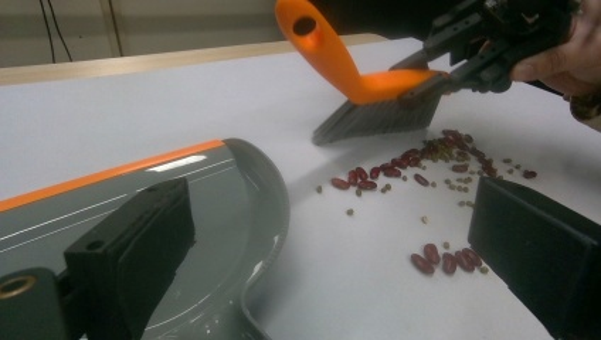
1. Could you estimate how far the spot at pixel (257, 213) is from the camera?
approximately 21.1 centimetres
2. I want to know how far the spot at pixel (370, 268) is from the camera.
approximately 19.2 centimetres
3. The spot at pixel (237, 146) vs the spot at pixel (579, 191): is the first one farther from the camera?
no
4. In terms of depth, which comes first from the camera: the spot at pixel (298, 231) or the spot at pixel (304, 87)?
the spot at pixel (298, 231)
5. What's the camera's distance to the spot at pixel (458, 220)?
approximately 23.7 centimetres
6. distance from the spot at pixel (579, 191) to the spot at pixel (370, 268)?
approximately 25.3 centimetres
